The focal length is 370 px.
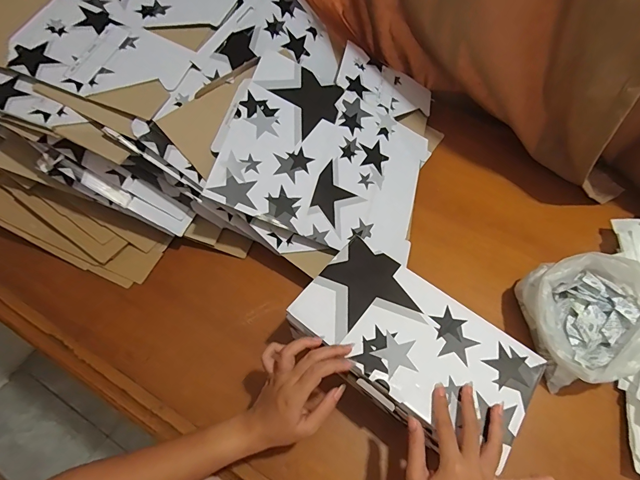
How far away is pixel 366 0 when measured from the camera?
2.380 ft

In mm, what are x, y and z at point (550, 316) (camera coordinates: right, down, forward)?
(307, 101, 465)

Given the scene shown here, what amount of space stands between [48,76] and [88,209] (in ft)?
0.601

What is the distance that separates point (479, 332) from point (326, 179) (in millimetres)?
311

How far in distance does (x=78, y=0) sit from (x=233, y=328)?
50.2cm

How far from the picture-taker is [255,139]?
55.1 centimetres

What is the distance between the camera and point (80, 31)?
1.699ft

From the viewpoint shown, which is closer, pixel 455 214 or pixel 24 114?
pixel 24 114

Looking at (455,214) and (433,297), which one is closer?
(433,297)

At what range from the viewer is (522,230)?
0.612 m

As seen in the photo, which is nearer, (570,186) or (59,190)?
(59,190)

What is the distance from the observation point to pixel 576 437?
0.466 meters

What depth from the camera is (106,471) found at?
35.6 cm

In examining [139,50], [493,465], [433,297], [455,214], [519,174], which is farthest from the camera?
[519,174]

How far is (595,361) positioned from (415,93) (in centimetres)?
54.4

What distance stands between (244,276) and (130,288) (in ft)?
0.555

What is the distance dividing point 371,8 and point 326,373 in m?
0.704

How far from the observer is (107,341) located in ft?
1.752

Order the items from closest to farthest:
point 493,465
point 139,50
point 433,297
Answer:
point 493,465, point 433,297, point 139,50

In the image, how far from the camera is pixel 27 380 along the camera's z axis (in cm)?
121.8

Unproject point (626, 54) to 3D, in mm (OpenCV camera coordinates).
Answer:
(379, -228, 425)

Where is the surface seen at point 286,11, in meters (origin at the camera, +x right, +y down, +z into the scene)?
(-0.055, -0.397, 0.643)

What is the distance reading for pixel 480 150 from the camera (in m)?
0.731
